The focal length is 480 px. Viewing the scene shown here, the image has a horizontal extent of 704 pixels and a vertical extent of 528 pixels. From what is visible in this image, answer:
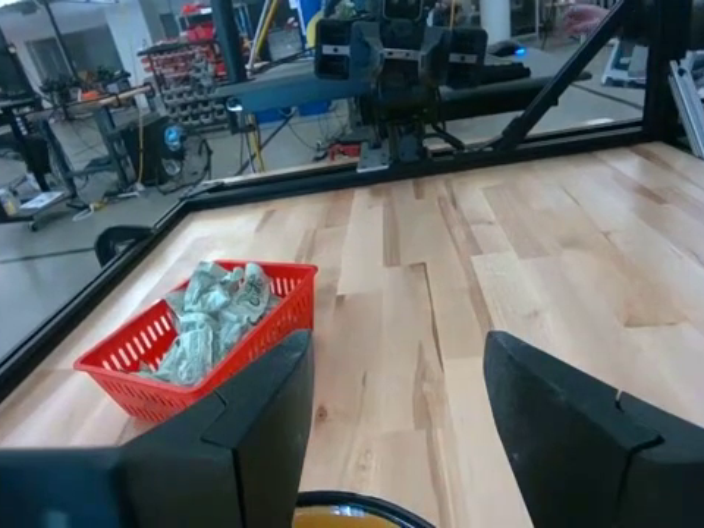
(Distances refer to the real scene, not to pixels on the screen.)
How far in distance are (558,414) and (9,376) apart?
0.473m

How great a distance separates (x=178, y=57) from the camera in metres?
3.130

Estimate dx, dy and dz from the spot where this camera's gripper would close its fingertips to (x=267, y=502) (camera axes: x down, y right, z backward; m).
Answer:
(0.015, -0.024, 0.041)

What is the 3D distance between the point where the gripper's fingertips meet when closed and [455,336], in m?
0.257

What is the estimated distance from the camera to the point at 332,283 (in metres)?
0.446

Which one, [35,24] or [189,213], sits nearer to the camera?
[189,213]

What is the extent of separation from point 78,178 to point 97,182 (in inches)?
7.32

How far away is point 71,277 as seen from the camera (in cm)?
213.2

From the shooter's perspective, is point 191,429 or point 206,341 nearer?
point 191,429

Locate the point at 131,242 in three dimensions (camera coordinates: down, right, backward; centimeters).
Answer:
(-2.8, -28.9, -62.4)

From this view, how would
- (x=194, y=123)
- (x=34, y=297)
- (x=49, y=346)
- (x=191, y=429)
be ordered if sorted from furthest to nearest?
1. (x=194, y=123)
2. (x=34, y=297)
3. (x=49, y=346)
4. (x=191, y=429)

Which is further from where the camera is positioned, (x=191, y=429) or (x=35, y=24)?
(x=35, y=24)

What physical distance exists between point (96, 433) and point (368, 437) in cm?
20.4

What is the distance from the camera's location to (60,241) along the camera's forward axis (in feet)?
8.278

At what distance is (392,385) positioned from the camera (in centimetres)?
32.6

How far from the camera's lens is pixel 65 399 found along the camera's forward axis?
385mm

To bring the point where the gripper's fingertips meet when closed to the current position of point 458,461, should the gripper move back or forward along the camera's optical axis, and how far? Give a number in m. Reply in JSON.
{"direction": "forward", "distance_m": 0.159}

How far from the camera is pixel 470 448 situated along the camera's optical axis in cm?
27.5

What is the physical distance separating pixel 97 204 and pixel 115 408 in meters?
2.932

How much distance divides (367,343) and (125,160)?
3.289 meters

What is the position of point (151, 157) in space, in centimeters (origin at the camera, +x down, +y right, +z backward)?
(-70.5, -132.7, -316.3)

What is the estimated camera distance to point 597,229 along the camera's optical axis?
0.445m

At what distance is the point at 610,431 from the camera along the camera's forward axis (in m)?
0.062

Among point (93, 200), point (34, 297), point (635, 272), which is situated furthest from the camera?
point (93, 200)

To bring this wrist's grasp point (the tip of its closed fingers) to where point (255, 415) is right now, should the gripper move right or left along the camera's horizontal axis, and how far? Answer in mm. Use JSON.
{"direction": "left", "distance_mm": 25}

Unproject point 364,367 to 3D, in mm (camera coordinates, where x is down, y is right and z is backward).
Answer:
(75, 9, -346)

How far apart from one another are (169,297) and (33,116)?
140.11 inches
